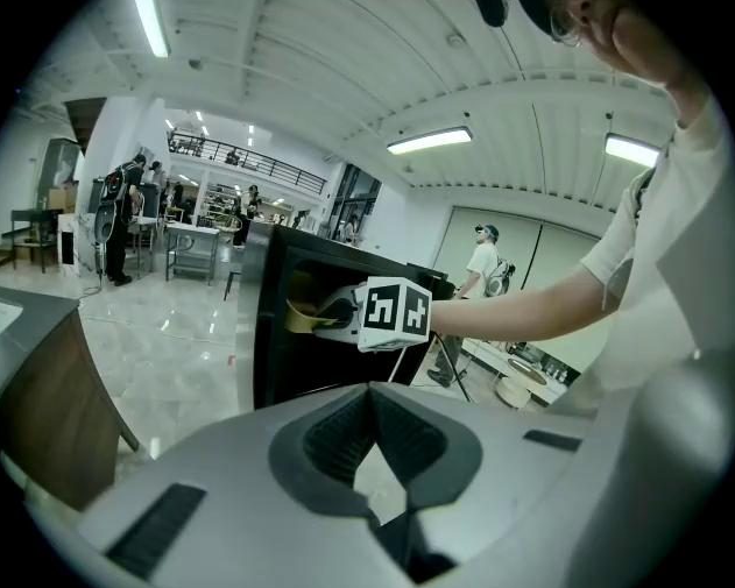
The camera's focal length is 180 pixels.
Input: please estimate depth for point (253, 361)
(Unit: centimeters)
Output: Looks like 22.8 cm.
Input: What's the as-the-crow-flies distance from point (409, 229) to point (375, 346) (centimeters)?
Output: Around 401.0 cm, point to point.
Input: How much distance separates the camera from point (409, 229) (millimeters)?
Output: I'd estimate 3801 mm.
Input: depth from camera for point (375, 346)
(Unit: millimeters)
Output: It's roughly 212 mm from the lens.
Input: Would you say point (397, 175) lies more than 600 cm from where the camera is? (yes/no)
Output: no
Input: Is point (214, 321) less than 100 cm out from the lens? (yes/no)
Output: no
